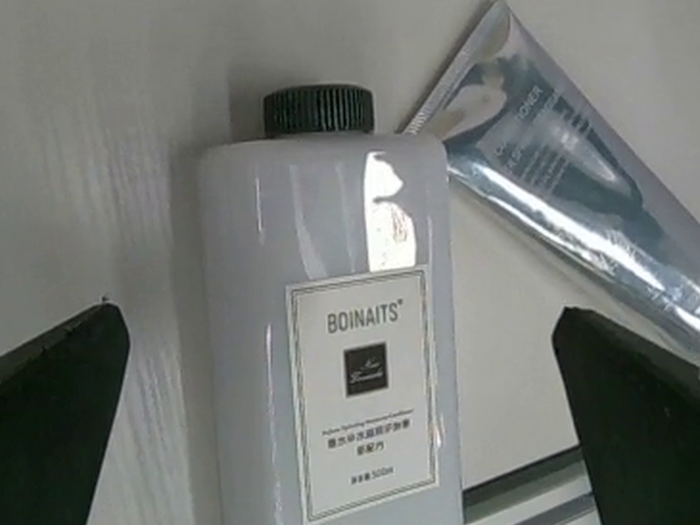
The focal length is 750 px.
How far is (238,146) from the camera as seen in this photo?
0.723 feet

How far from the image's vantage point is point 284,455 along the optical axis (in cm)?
22.2

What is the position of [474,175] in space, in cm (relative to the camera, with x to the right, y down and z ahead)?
(4.9, -3.4, 29.3)

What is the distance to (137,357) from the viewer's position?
244mm

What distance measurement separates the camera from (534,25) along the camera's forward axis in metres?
0.31

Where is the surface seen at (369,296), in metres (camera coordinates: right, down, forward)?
(0.006, 0.010, 0.231)

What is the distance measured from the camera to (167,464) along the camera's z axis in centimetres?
25.2

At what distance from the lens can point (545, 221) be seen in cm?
30.2

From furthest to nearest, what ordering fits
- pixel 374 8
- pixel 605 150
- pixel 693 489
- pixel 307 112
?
1. pixel 605 150
2. pixel 374 8
3. pixel 307 112
4. pixel 693 489

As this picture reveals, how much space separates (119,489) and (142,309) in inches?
2.32

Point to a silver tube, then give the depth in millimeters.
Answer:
(591, 207), 304 millimeters

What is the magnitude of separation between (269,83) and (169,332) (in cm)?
9.1

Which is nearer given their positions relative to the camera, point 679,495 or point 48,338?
point 679,495

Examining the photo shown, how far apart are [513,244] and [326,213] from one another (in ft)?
0.39

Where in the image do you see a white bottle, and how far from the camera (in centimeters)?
(332, 380), 22.7 centimeters

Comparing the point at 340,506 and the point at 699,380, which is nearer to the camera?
the point at 699,380

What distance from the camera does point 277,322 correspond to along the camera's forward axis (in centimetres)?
21.9

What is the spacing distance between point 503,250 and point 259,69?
0.13 metres

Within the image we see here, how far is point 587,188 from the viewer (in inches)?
11.97
